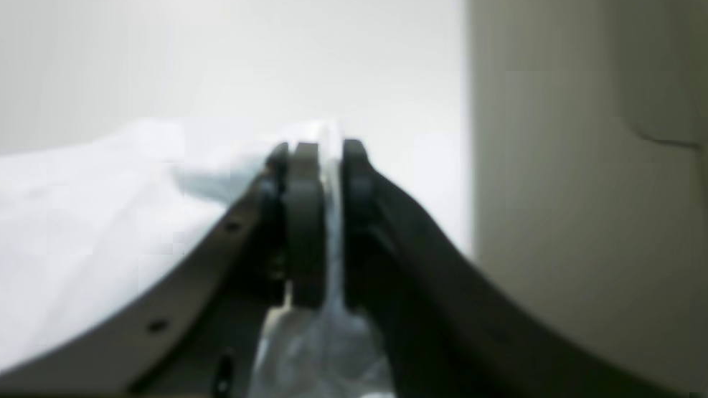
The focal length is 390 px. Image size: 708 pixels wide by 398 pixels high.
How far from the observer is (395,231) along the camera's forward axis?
3.19 inches

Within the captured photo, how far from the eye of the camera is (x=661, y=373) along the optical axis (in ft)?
0.800

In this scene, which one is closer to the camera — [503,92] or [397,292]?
[397,292]

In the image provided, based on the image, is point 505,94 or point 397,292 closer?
point 397,292

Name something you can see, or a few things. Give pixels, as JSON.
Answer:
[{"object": "t-shirt", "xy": [42, 220]}]

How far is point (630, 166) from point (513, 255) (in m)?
0.115

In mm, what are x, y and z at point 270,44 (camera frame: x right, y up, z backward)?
(-57, 105, -262)

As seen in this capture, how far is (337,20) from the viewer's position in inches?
10.95

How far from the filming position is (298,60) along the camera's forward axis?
26.2 cm

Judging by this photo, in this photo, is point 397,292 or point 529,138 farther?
point 529,138

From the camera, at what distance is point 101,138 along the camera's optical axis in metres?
0.220

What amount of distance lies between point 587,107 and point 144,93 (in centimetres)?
30.3

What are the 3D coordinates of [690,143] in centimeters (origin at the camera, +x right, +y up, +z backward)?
(24.2, 4.0, -30.0)

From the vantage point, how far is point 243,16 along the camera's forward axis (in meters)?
0.264

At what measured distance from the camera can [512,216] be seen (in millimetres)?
255

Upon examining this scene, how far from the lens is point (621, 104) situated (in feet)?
0.985

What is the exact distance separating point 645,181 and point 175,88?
1.048 ft

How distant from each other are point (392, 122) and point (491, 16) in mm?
127
